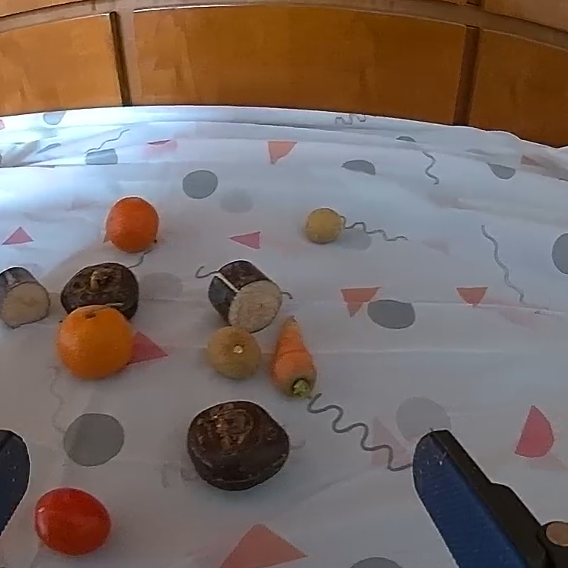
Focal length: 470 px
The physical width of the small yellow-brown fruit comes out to 3.0 centimetres.
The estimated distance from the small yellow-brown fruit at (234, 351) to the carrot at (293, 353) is 3.0 centimetres.
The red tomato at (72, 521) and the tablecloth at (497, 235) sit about 32.8 centimetres from each other.
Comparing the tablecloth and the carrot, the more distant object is the tablecloth.
